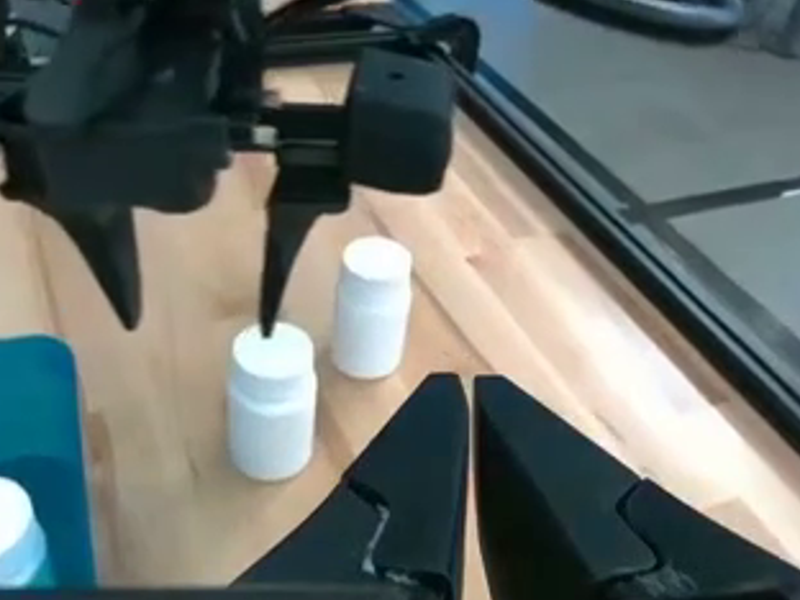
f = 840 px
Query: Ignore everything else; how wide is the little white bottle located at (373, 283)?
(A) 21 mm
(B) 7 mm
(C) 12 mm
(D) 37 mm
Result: (D) 37 mm
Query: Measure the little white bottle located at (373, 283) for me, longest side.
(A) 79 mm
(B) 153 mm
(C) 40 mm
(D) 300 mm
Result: (A) 79 mm
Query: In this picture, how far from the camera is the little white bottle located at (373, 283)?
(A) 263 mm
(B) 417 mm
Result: (B) 417 mm
